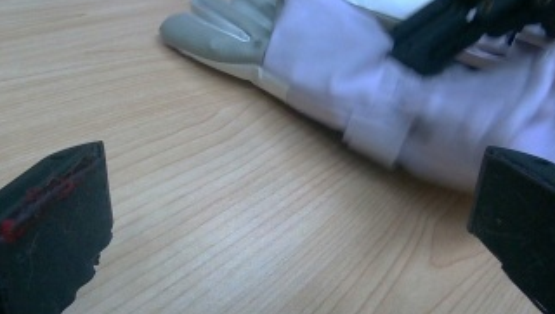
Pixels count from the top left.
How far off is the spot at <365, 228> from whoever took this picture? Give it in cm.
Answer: 16.6 centimeters
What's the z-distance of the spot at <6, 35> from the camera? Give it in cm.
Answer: 23.0 centimeters
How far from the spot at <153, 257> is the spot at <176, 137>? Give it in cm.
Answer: 7.0 centimeters
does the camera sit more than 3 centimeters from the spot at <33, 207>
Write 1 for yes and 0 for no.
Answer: 1
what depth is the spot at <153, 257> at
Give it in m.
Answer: 0.135 meters
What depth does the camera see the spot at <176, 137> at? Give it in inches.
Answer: 7.3 inches
